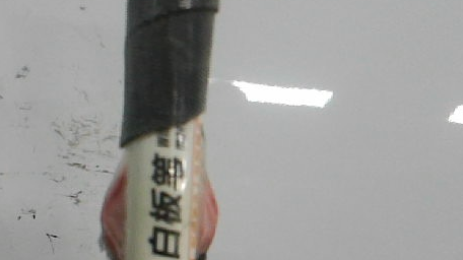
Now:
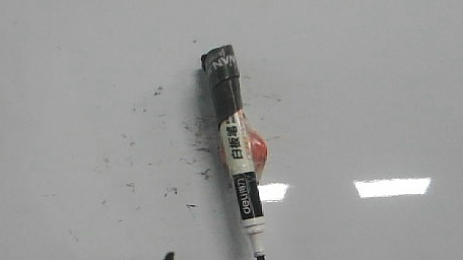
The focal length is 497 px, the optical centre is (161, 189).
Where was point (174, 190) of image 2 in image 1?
[31, 213]
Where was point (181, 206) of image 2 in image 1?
[39, 235]
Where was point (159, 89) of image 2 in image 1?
[25, 71]
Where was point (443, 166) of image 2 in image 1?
[359, 226]
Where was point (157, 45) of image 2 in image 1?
[28, 2]
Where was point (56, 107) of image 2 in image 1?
out of view
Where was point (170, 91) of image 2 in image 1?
[39, 76]
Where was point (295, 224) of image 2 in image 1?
out of view
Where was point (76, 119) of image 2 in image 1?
out of view
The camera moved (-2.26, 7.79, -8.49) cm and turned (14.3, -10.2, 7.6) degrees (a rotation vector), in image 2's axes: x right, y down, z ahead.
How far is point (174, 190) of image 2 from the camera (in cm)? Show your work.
In image 1: (31, 213)
Lens distortion: small
With the camera's turn undone = (31, 213) rotated by (-14.3, 10.2, -7.6) degrees = (131, 351)
Disparity in y = 351 − 190 = 161 px
Pixels from centre = 351 − 189 = 162 px
Depth = (focal length × move down − pixels from centre × move ahead) / disparity = (497 × 7.79 − 162 × (-8.49)) / 161 = (3871.63 − (-1375.38)) / 161 = 5247.01 / 161 = 32.6 cm
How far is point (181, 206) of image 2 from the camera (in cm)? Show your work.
In image 1: (39, 235)
Lens distortion: small
With the camera's turn undone = (39, 235) rotated by (-14.3, 10.2, -7.6) degrees = (141, 373)
Disparity in y = 373 − 206 = 167 px
Pixels from centre = 373 − 189 = 184 px
Depth = (focal length × move down − pixels from centre × move ahead) / disparity = (497 × 7.79 − 184 × (-8.49)) / 167 = (3871.63 − (-1562.16)) / 167 = 5433.79 / 167 = 32.5 cm
